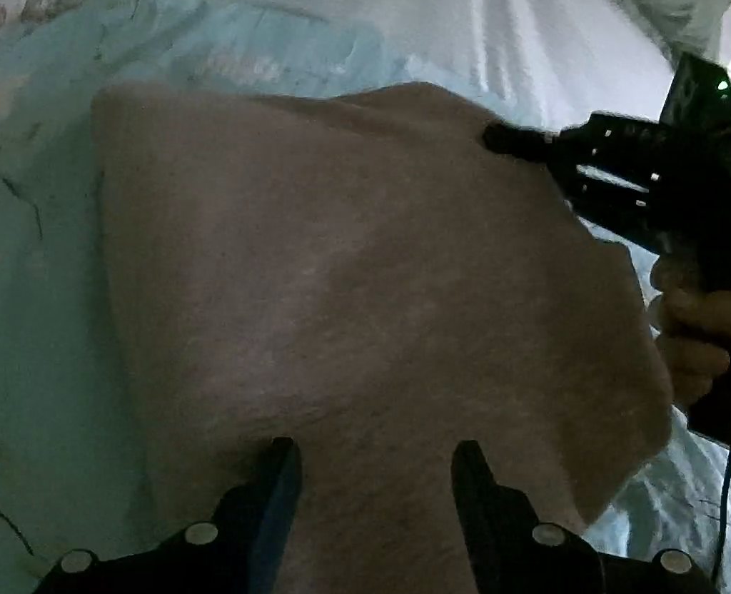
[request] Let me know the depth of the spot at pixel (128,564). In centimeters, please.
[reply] About 6.3 cm from the camera.
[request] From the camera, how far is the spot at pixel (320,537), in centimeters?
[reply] Somewhere near 11.0 cm.
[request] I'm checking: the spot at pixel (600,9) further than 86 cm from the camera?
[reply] no
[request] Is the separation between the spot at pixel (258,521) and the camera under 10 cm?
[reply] yes
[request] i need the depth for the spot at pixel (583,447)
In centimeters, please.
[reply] Maybe 14.9 cm.
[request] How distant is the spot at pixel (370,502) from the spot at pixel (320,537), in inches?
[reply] About 0.7 in apart.
